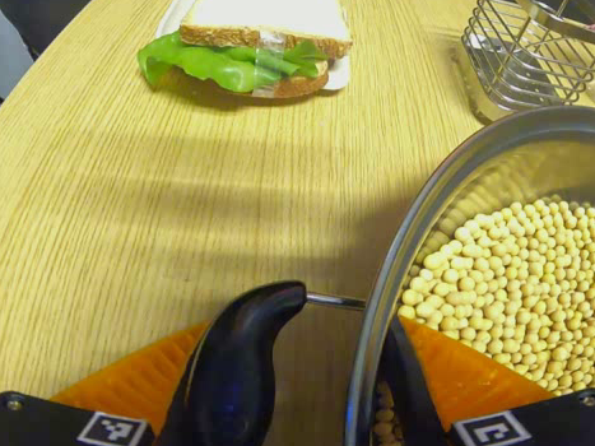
Operator: Identify whichever of pixel column 153, row 361 and pixel column 218, row 275 lies farther from the camera.
Robot: Pixel column 218, row 275
Operator: Estimate depth: pixel column 15, row 263.
Robot: 157 millimeters
Operator: I'd like the distance from the camera to pixel column 315, row 274.
Robot: 177 millimeters
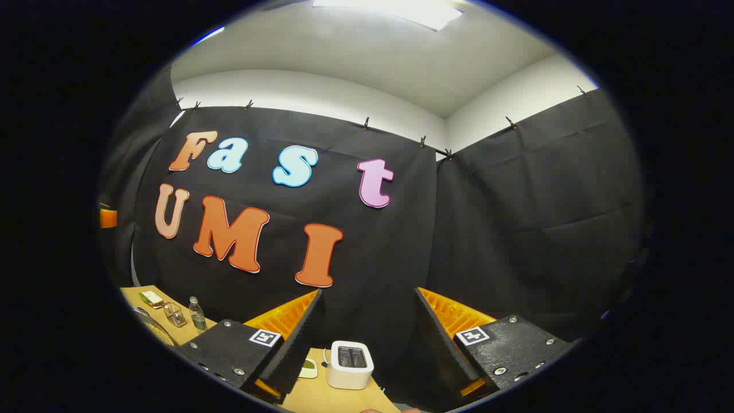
Operator: Identify whichever of pixel column 446, row 151 and pixel column 245, row 165 lies farther from the camera.
Robot: Pixel column 446, row 151
Operator: Estimate depth: pixel column 463, row 192.
Robot: 886 millimeters
Operator: I'd like the distance from the camera to pixel column 262, row 256.
Robot: 673 millimeters
